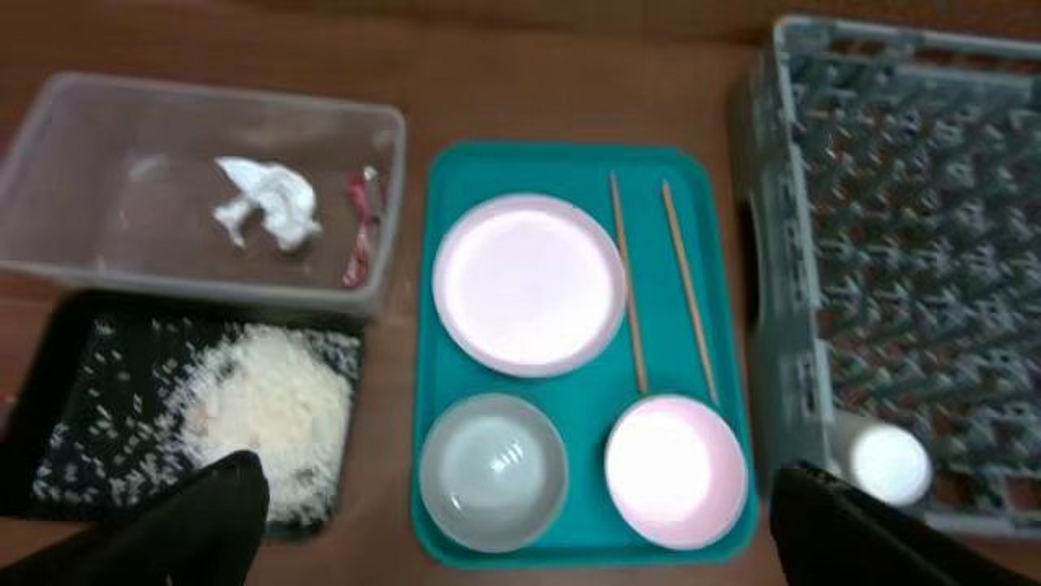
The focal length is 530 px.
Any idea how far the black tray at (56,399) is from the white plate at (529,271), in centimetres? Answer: Looks like 43.5 centimetres.
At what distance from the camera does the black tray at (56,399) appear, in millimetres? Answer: Roughly 455 millimetres.
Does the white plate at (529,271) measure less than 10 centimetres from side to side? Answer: No
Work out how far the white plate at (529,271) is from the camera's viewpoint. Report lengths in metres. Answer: I'd say 0.532 metres.
